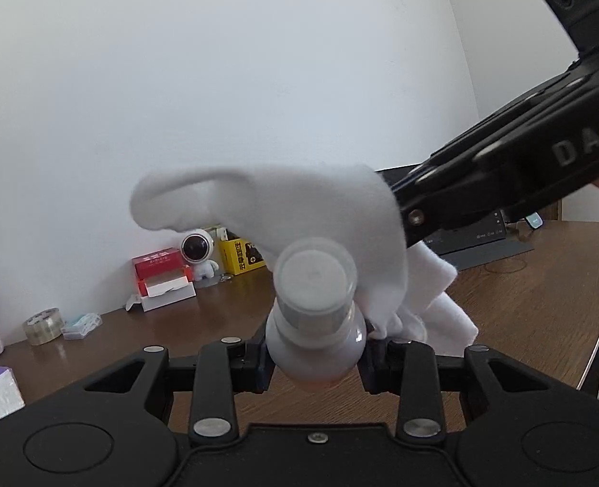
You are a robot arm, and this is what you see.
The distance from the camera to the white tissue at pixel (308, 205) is 101 millimetres.
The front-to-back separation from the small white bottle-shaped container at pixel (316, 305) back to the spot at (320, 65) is 884 millimetres.
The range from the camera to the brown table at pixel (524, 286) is 447 millimetres.
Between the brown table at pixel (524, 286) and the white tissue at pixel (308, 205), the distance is 481 millimetres.
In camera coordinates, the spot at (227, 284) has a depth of 771 millimetres.
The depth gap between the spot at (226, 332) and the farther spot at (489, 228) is 129 millimetres.
